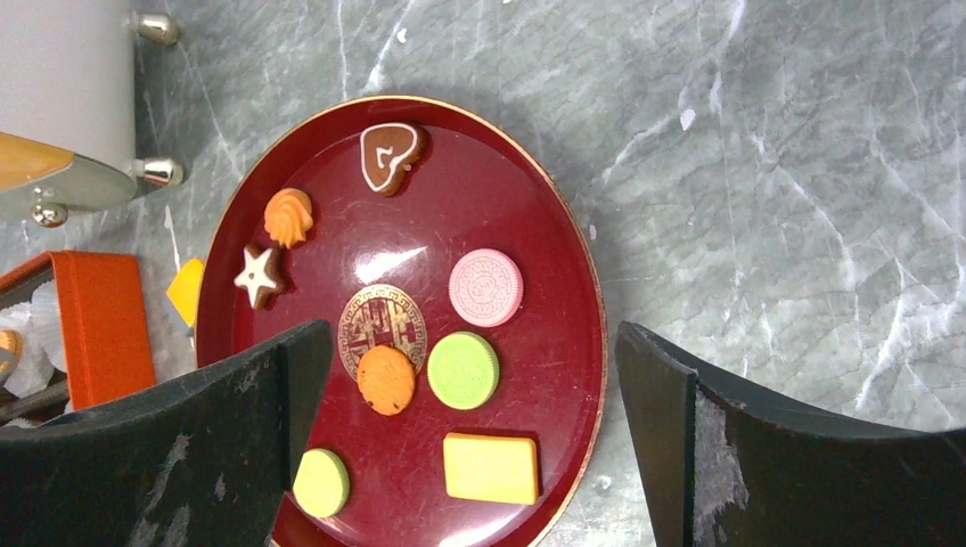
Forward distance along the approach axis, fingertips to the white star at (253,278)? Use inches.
6 inches

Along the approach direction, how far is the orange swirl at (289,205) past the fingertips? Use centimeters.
17 centimeters

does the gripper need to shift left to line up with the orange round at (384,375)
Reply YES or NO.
YES

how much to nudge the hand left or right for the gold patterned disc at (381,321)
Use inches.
left 3 inches

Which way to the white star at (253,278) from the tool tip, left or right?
left

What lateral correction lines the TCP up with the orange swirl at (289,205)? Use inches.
left 5 inches

